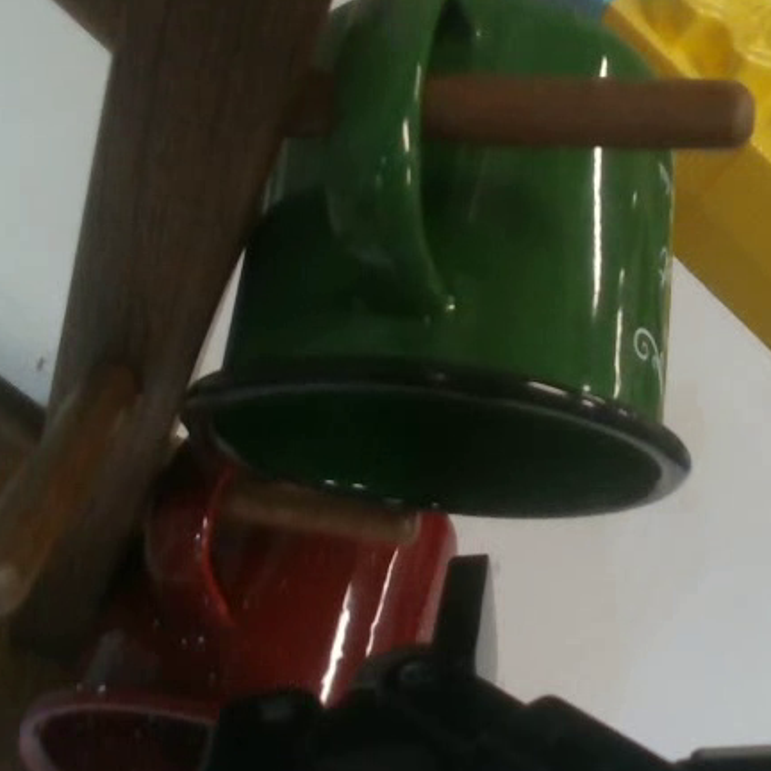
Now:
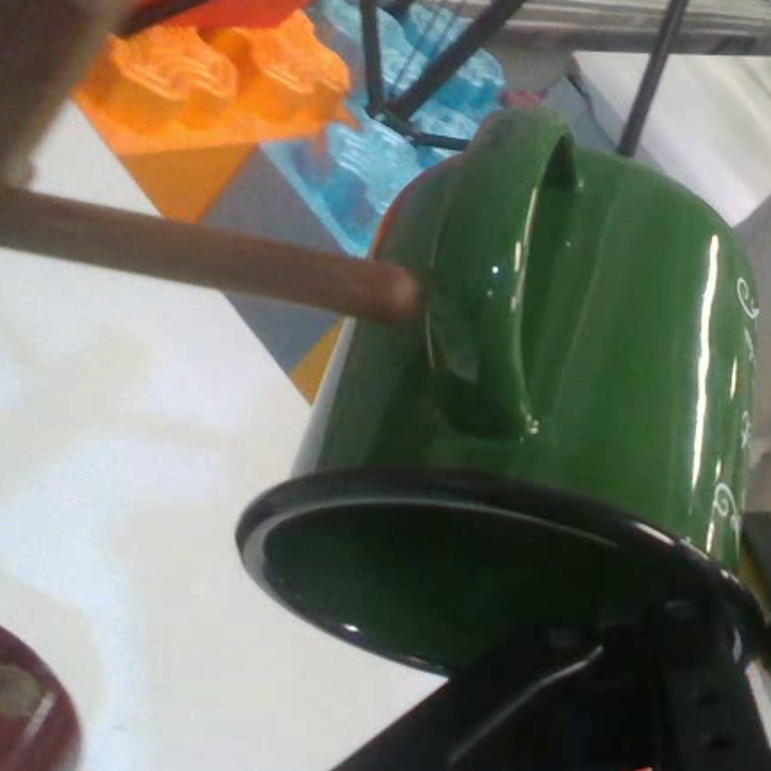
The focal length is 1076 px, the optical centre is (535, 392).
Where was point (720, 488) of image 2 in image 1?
moved
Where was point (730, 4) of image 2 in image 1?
out of view
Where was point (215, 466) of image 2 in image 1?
hidden
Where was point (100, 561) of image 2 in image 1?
hidden
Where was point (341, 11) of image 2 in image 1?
out of view
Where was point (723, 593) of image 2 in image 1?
moved
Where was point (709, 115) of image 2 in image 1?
out of view
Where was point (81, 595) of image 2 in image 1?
hidden
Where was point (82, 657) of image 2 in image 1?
hidden
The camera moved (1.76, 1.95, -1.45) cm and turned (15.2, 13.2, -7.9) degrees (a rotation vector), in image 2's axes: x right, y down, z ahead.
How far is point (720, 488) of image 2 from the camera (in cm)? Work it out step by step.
Same point in image 1: it moved, so can't triangulate
Estimated depth ≈ 15.1 cm
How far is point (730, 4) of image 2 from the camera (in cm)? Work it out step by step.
Same point in image 1: out of view, so can't triangulate
Estimated depth ≈ 277.9 cm
